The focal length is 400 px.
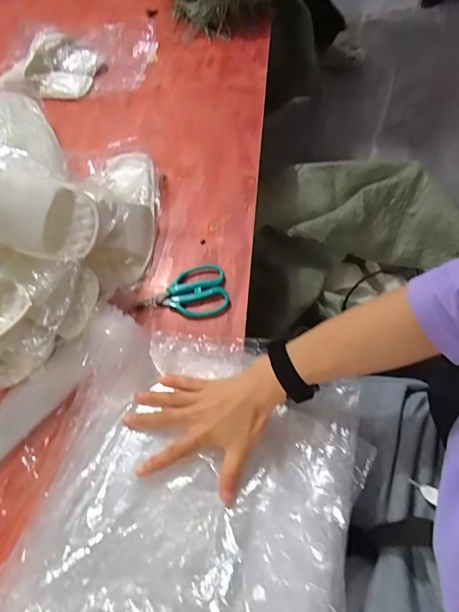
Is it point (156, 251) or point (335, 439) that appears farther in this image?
point (156, 251)

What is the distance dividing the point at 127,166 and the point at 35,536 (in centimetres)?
54.9

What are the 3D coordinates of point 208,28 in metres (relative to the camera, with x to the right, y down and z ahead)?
(-0.052, -0.675, 0.938)

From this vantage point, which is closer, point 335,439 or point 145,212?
point 335,439

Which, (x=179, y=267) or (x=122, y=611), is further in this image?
(x=179, y=267)

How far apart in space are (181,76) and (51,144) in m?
0.351

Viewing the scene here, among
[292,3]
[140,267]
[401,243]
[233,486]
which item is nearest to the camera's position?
[233,486]

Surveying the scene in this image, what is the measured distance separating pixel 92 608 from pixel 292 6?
1.284 meters

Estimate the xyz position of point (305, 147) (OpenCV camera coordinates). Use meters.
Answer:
(0.295, -0.620, 1.527)

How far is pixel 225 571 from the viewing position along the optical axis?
1.257 ft

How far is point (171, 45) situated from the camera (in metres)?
0.943

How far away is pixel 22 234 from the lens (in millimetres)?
481

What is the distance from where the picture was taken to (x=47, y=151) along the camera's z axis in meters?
0.694

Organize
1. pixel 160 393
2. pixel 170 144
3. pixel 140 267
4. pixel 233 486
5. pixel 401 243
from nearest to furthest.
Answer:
pixel 233 486 → pixel 160 393 → pixel 140 267 → pixel 170 144 → pixel 401 243

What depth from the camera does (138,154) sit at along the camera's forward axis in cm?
69.3

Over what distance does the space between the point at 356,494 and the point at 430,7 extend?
2385mm

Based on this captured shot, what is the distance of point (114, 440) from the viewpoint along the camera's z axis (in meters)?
0.463

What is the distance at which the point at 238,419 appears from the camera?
0.424 metres

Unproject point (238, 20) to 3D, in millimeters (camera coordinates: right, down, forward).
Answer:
(23, -707, 956)

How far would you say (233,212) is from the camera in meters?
0.647

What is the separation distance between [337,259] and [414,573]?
23.88 inches

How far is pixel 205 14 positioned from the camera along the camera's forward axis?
3.000ft

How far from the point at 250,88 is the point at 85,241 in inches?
21.98
